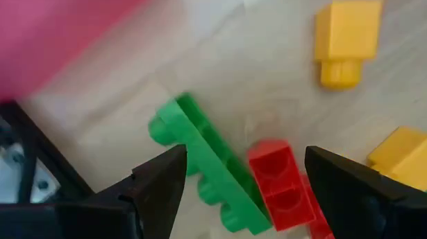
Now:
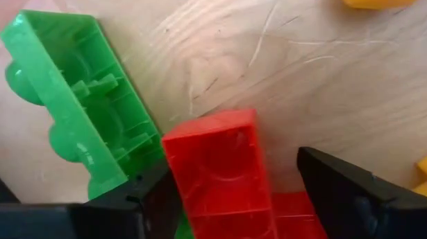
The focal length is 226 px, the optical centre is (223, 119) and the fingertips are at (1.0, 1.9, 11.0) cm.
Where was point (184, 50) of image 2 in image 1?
[241, 109]
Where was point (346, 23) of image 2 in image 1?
[324, 95]
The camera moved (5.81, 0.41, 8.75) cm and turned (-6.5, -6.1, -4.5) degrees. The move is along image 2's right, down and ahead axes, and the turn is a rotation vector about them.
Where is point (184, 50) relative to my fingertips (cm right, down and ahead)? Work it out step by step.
In image 1: (241, 109)
Lens distortion: small
With the camera's turn undone = (241, 109) rotated by (6.5, 6.1, 4.5) degrees = (268, 85)
Shift in x = 268 - 184 = 84 px
Pixels from centre = 268 - 223 = 45 px
Depth = (focal length * move right - pixels from centre * move ahead) / shift = (226 * 5.81 - 45 * 8.75) / 84 = (1313.06 - 393.75) / 84 = 919.31 / 84 = 10.9 cm
Right of the camera = (x - centre x) * depth / focal length = (184 - 223) * 10.9 / 226 = -1.9 cm
Down from the camera = (y - centre y) * depth / focal length = (50 - 119) * 10.9 / 226 = -3.3 cm
Offset = (right, down, depth) - fingertips = (-1.9, -3.3, 10.9) - (1.0, 1.9, 11.0) = (-2.9, -5.2, -0.1) cm
Between the fingers? no
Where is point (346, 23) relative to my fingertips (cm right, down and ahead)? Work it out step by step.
In image 1: (324, 95)
Lens distortion: small
With the camera's turn undone = (324, 95) rotated by (6.5, 6.1, 4.5) degrees = (359, 76)
Shift in y = 76 - 23 = 53 px
Pixels from centre = 76 - 119 = -43 px
Depth = (focal length * move down - pixels from centre * move ahead) / shift = (226 * 0.41 - (-43) * 8.75) / 53 = (92.66 - (-376.25)) / 53 = 468.91 / 53 = 8.8 cm
Right of the camera = (x - centre x) * depth / focal length = (346 - 223) * 8.8 / 226 = 4.8 cm
Down from the camera = (y - centre y) * depth / focal length = (23 - 119) * 8.8 / 226 = -3.7 cm
Offset = (right, down, depth) - fingertips = (4.8, -3.7, 8.8) - (1.0, 1.9, 11.0) = (3.8, -5.6, -2.2) cm
Between the fingers? no
